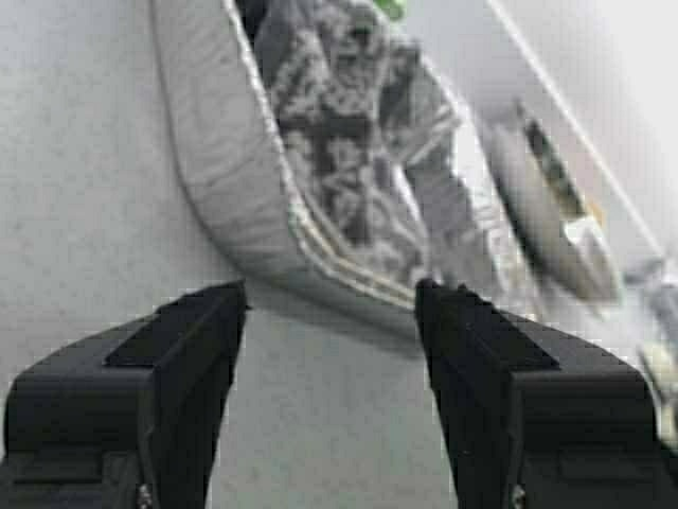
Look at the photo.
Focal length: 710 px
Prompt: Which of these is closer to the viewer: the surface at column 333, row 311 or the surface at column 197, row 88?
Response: the surface at column 197, row 88

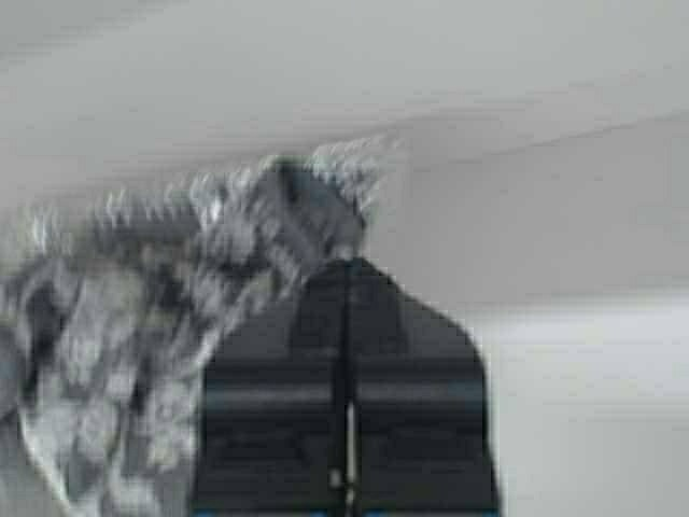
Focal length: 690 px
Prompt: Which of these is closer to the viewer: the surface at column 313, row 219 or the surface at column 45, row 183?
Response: the surface at column 313, row 219

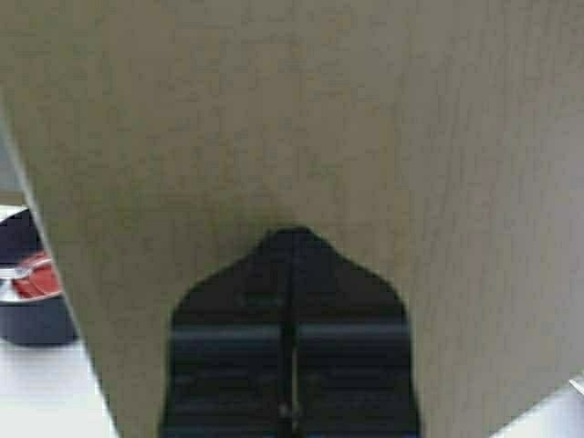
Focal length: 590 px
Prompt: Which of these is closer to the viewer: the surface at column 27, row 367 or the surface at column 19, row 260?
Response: the surface at column 27, row 367

